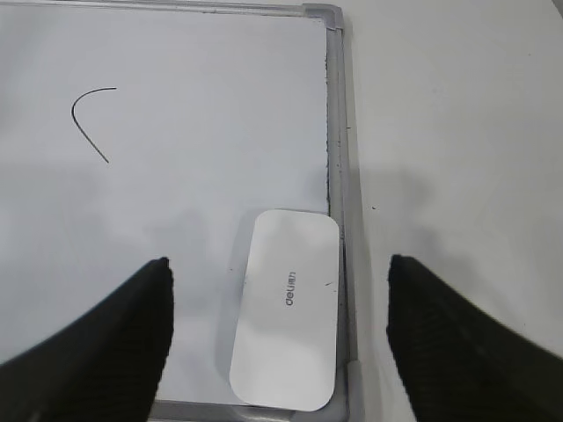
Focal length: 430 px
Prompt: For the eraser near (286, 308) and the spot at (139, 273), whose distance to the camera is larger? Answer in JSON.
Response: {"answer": "eraser near (286, 308)"}

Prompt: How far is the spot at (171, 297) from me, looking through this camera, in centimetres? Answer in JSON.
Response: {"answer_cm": 12}

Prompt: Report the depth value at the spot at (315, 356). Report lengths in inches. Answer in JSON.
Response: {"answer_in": 10}

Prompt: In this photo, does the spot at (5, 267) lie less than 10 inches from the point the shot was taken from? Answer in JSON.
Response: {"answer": false}

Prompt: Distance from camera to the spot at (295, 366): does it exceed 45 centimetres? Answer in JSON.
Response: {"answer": false}

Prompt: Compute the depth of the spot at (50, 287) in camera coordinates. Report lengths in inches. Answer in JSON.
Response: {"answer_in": 13}

